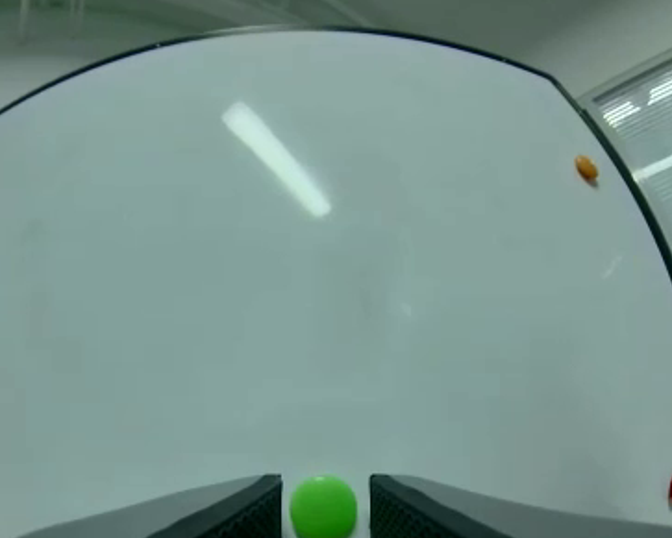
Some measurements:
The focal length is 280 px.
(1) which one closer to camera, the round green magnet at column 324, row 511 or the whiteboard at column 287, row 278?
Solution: The round green magnet is closest.
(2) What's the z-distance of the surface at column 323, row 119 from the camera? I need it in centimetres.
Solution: About 21.6 centimetres from the camera.
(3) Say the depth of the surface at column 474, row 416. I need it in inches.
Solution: That's 4.8 inches.
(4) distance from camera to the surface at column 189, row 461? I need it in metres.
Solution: The camera is 0.098 metres from the surface at column 189, row 461.
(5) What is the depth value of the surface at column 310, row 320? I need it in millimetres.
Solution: Roughly 137 millimetres.
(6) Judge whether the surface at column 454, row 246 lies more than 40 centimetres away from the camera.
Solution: no
